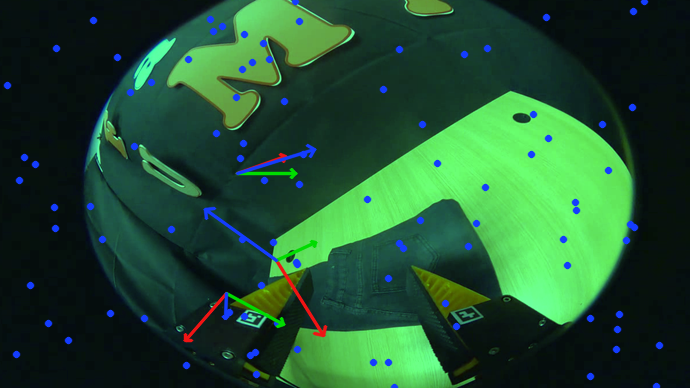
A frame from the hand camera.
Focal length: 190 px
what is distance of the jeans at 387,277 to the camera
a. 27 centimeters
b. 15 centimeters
a
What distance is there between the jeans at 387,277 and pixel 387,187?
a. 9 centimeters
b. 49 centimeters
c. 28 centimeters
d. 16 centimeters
c
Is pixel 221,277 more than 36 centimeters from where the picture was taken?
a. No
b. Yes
b
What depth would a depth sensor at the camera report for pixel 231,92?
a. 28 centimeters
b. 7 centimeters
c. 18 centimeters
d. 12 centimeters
a
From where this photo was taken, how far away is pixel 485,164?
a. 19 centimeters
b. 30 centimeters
b
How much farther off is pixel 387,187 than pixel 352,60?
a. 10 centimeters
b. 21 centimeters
b
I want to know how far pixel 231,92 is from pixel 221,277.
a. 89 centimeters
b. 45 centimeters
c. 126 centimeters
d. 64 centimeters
a
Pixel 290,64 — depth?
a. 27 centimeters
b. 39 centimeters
a
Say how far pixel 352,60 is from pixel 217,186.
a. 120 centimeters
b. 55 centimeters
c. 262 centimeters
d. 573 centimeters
b
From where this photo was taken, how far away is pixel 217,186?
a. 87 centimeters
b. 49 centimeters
b
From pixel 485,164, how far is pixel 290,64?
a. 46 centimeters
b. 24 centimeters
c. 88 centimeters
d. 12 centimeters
a
